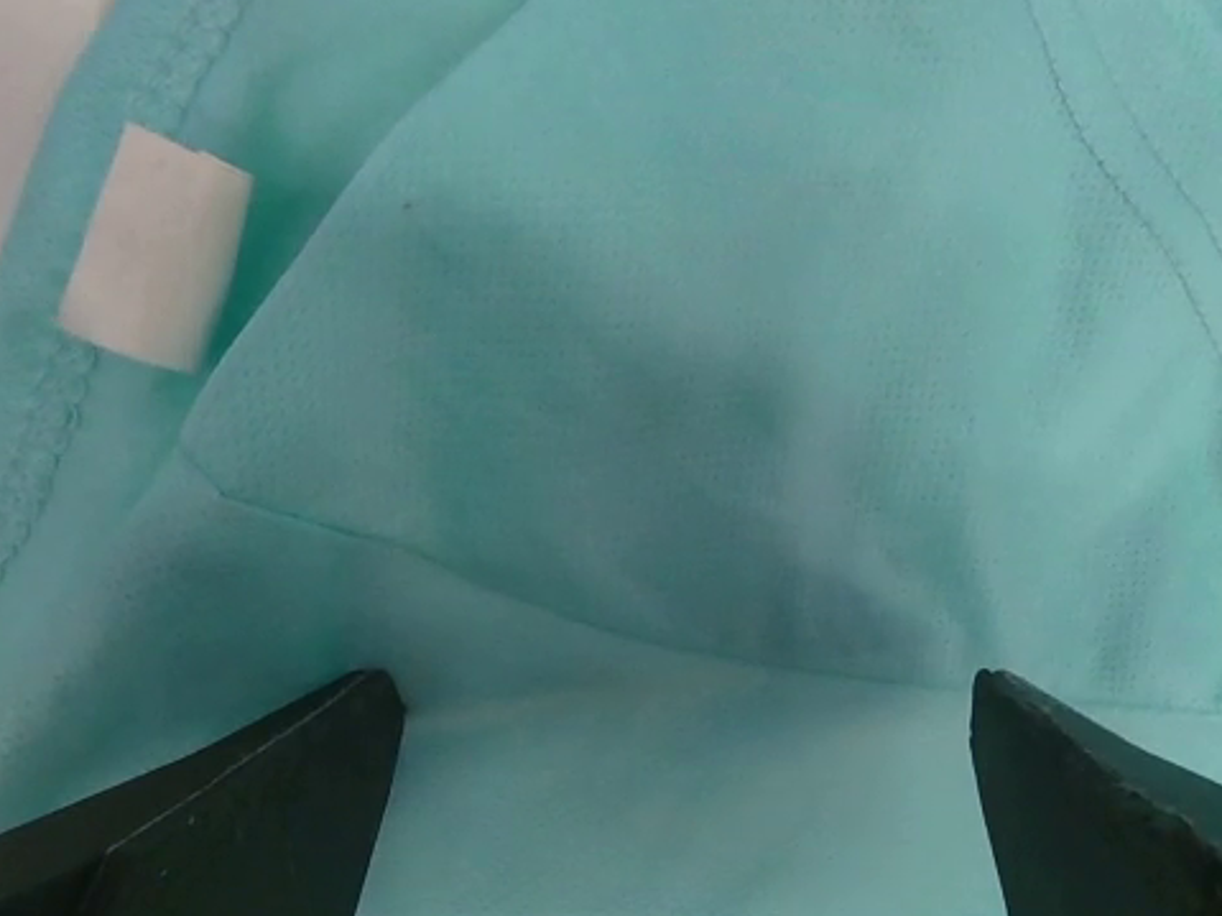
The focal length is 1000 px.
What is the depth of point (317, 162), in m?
0.122
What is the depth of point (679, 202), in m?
0.128
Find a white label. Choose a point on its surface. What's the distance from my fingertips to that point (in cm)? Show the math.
Where the fingertips would meet: at (678, 693), depth ≈ 14.8 cm
White label: at (151, 246), depth ≈ 11.5 cm
Ahead = object depth - fingertip depth = 11.5 - 14.8 = -3.3 cm
Right of the fingertips ≈ -6.0 cm
Down from the fingertips ≈ -5.7 cm
Straight-line distance = sqrt(ahead^2 + right^2 + down^2) = sqrt((-3.3)^2 + (-6.0)^2 + (-5.7)^2) = 8.9 cm
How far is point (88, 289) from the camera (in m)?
0.115
